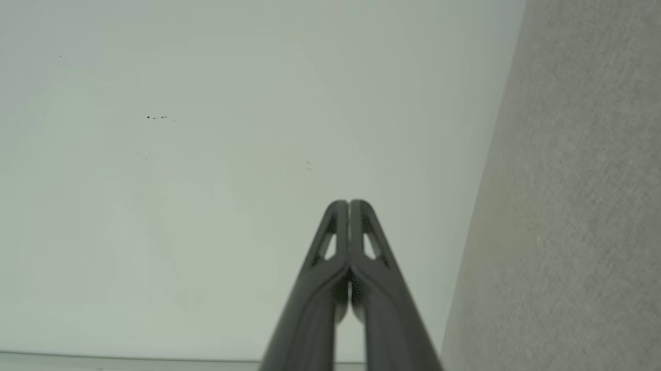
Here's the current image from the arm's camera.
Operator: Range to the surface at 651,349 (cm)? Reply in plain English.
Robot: The surface at 651,349 is at a depth of 16.7 cm.
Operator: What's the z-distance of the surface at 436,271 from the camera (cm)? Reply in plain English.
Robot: The surface at 436,271 lies at roughly 81.7 cm from the camera.
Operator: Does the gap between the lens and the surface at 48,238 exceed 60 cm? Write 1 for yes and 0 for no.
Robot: 1
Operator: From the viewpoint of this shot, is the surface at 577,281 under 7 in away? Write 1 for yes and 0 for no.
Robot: 0
